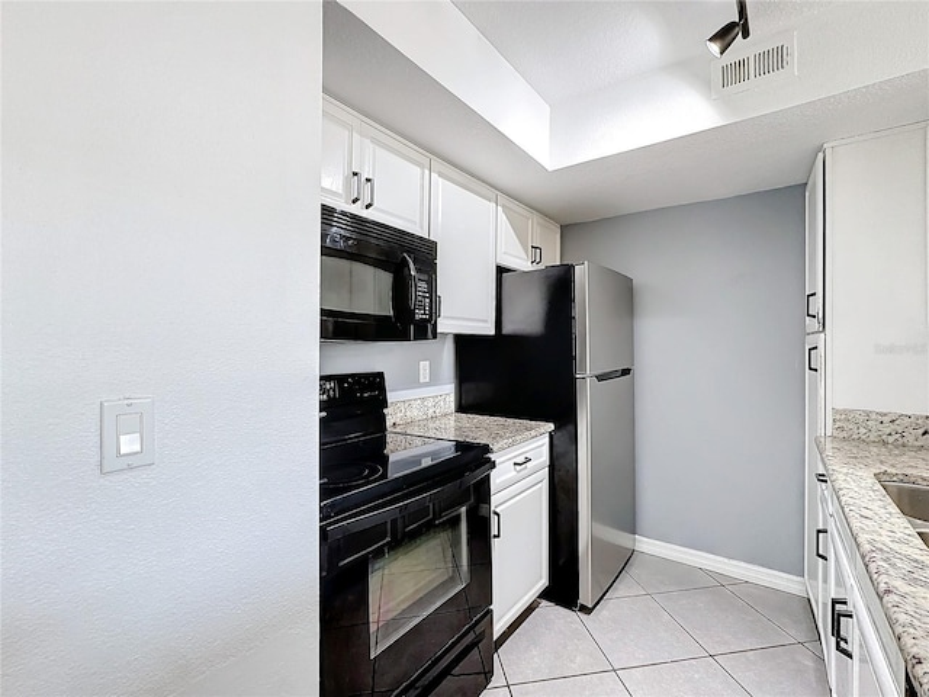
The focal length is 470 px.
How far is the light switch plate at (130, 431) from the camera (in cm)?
72.2
